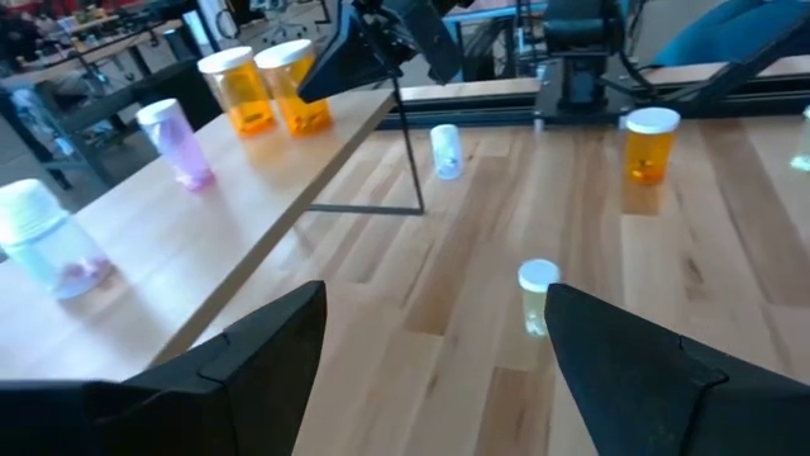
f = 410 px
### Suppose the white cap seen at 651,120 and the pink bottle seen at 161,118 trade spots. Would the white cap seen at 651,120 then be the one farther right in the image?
no

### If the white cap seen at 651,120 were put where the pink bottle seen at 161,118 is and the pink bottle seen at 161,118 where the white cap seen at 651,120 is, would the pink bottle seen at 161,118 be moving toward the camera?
no

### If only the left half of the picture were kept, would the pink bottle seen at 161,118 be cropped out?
no

